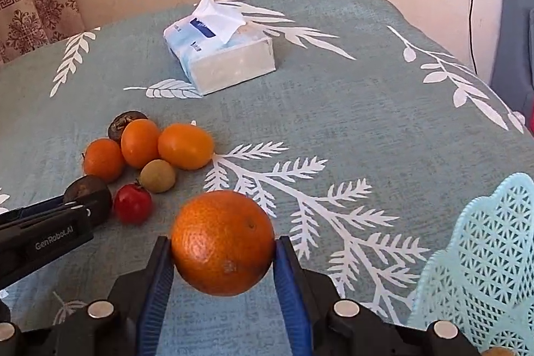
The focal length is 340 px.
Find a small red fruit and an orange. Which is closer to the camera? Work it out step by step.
Small red fruit: pixel (131, 205), depth ≈ 23.3 cm
Orange: pixel (222, 237), depth ≈ 11.0 cm
Depths: 11.0 < 23.3
Answer: orange
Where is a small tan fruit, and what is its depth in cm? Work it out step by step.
Location: (159, 175)
Endpoints: (145, 164), (169, 188)
Apparent size = sqrt((169 - 145)^2 + (188 - 164)^2) = 34 px
Physical size ≈ 2.6 cm
Depth = focal length * physical size / apparent size = 340 * 2.6 / 34 = 26.0 cm
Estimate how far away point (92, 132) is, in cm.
33.8
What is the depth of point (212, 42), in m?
0.332
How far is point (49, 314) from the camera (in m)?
0.195
